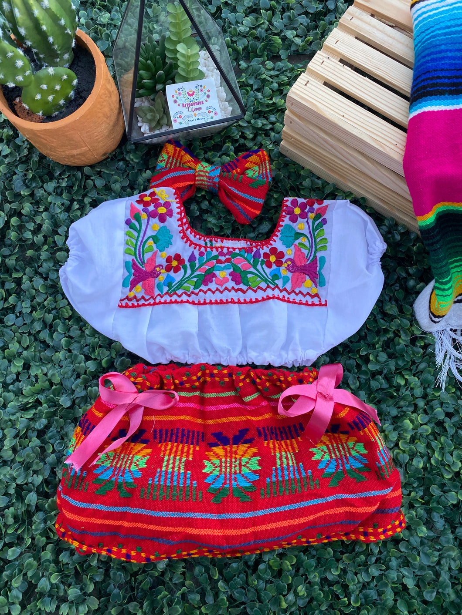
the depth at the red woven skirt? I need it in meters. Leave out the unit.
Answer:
0.667
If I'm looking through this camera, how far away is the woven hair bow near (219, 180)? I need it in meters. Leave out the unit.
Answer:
0.758
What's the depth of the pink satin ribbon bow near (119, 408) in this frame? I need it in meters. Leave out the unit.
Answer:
0.675
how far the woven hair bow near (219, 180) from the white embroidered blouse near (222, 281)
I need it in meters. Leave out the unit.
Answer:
0.122
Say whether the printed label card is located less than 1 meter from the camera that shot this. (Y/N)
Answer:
Y
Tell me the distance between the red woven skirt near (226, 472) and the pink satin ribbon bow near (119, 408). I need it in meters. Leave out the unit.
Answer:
0.130
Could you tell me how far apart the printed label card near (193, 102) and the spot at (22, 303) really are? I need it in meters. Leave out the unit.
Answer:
0.314
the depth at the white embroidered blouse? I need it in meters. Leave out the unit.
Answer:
0.736
